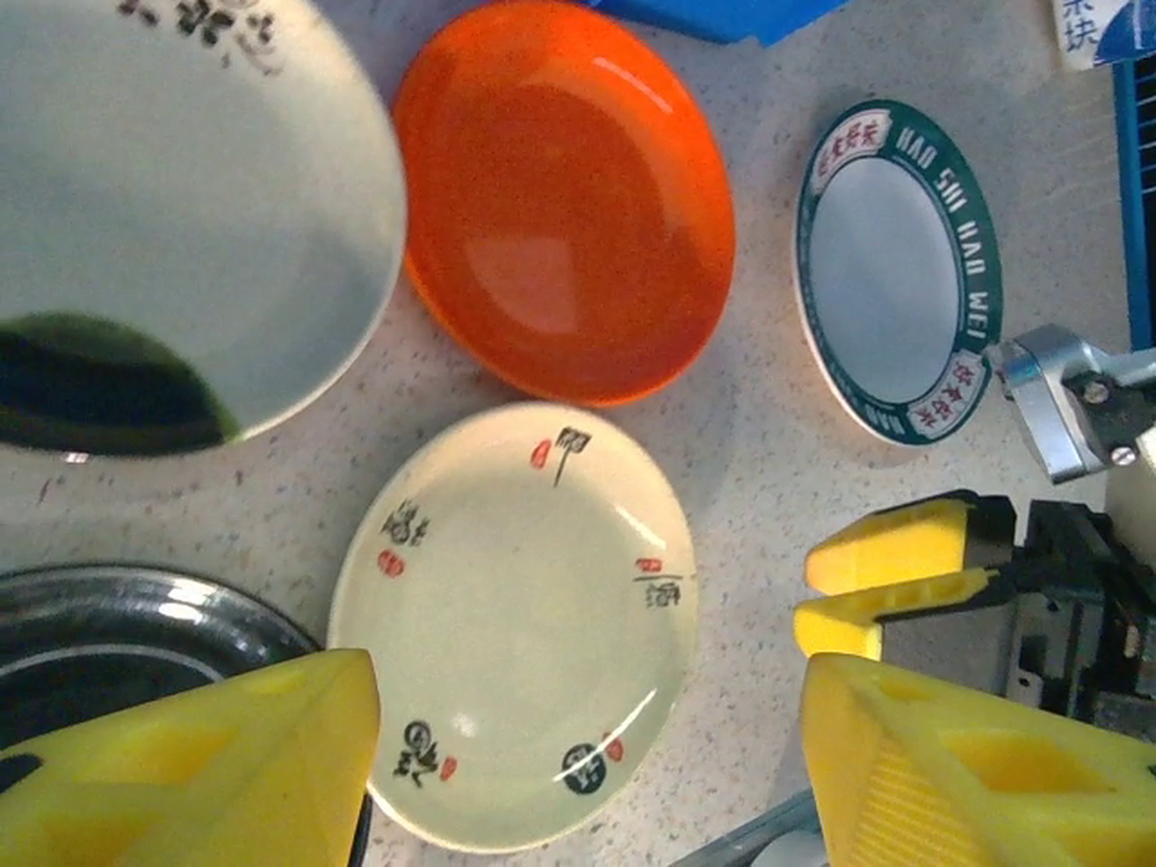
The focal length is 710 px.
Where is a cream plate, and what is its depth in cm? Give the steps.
Location: (515, 615)
Endpoints: (461, 422), (577, 830)
Apparent size = sqrt((577 - 461)**2 + (830 - 422)**2) = 424 px
Actual size ~ 15.0 cm
Distance from the camera = focal length * actual size / apparent size = 710 * 15.0 / 424 = 25.1 cm
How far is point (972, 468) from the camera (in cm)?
42.8
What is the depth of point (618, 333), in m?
0.284
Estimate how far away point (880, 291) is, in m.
0.377
